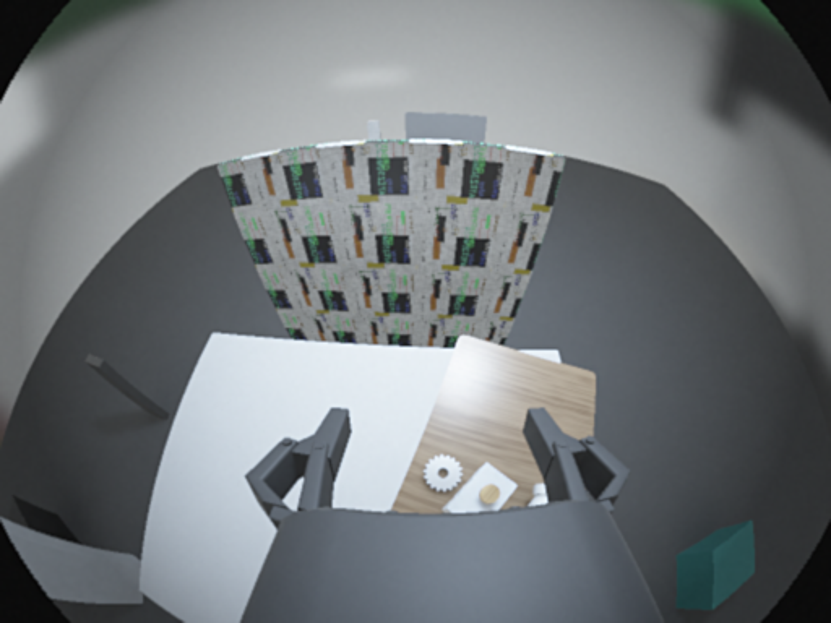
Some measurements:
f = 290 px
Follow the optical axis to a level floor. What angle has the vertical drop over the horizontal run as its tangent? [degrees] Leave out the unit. 49
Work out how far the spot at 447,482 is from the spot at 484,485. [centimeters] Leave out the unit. 8
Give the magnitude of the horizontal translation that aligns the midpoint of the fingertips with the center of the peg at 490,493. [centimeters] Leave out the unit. 8
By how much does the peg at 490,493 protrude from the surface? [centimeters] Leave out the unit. 1
